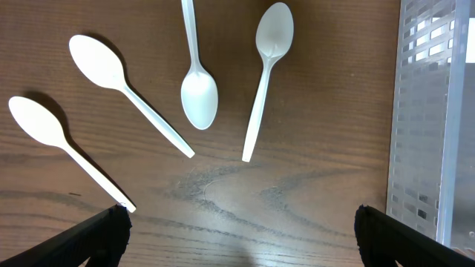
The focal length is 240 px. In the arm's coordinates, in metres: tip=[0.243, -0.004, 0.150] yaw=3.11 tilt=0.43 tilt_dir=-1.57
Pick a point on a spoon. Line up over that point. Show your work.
Spoon: pixel (274, 35)
Going straight down, the gripper lands at: (240, 161)
Error right in the image ~ 0.034 m
Error up in the image ~ 0.130 m
Image right, in the arm's axes = (cos(yaw), sin(yaw)) = (cos(3.11), sin(3.11)) = (-1.000, 0.032)
Image up, in the arm's axes = (-sin(yaw), cos(yaw)) = (-0.032, -1.000)
Move = error right * image right + error up * image up = 0.034 * (-1.000, 0.032) + 0.130 * (-0.032, -1.000) = (-0.038, -0.129) m
Target = tip + move = (0.243, -0.004) + (-0.038, -0.129) = (0.205, -0.133) m
Distance to move = sqrt((-0.038)**2 + (-0.129)**2) = 0.134 m
Lined up before moving (within 0.02 m)? 0.134 >= 0.02, so no
